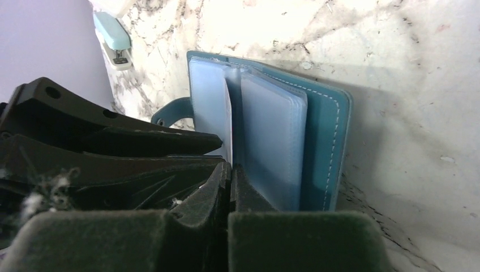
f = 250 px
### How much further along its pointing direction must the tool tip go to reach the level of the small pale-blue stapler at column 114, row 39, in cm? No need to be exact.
24cm

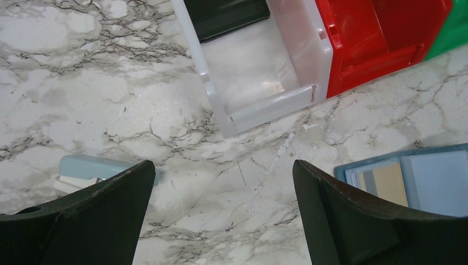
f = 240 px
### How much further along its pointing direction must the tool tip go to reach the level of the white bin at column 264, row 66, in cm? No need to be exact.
16cm

